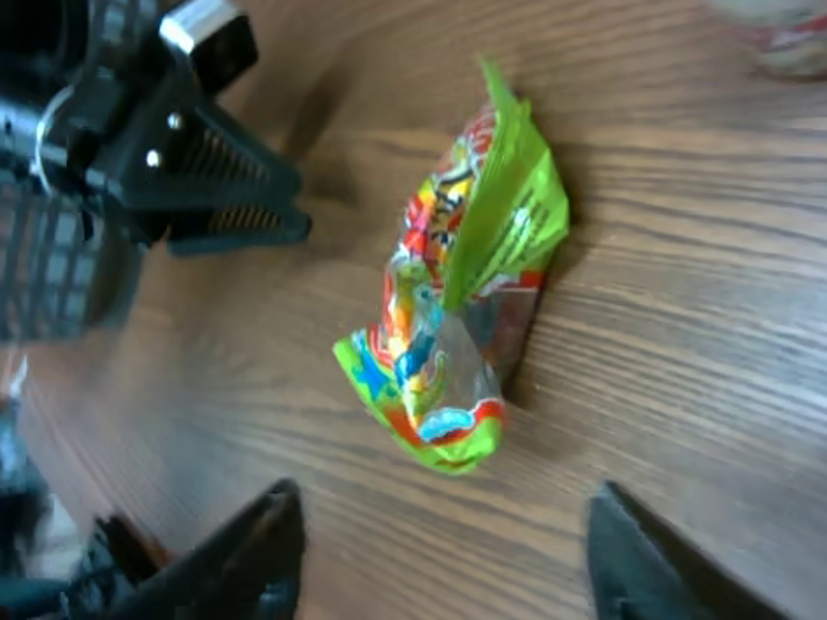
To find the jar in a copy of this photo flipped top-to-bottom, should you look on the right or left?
Right
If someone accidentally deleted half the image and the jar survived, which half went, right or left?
Left
